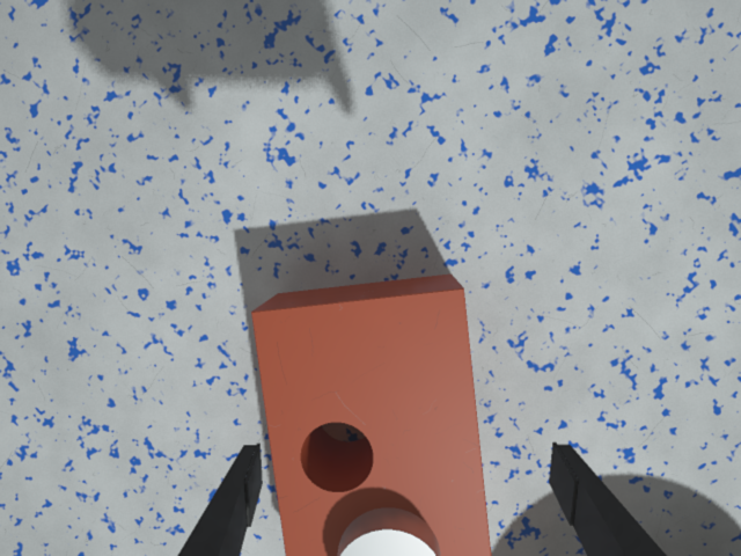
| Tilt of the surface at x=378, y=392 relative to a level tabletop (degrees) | 0 degrees |
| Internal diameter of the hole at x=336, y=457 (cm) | 3.4 centimeters |
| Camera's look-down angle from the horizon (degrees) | 83 degrees |
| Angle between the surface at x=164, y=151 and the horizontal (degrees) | 0 degrees |
